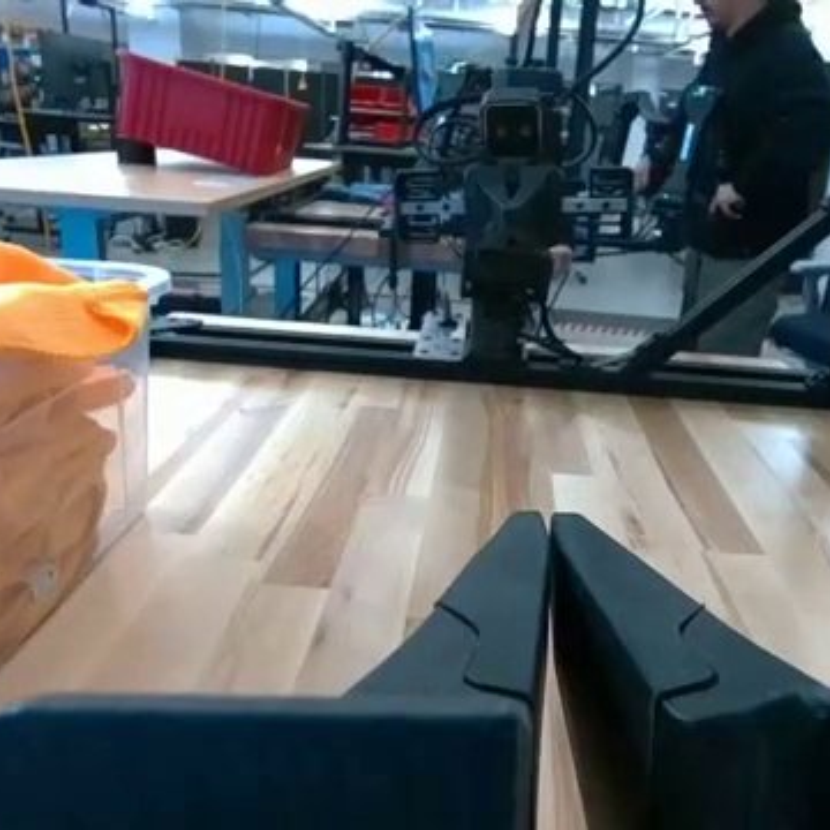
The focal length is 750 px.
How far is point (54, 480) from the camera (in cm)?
35.8
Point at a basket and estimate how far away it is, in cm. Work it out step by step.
Pixel: (194, 114)
Edge pixels: (196, 153), (217, 80)
Span in pixels = sqrt((217 - 196)**2 + (153 - 80)**2) = 76 px
Real span ~ 19.0 cm
Distance from the camera = focal length * real span / span in pixels = 750 * 19.0 / 76 = 187.5 cm
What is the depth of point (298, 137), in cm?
217.3
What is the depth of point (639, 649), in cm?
6.7
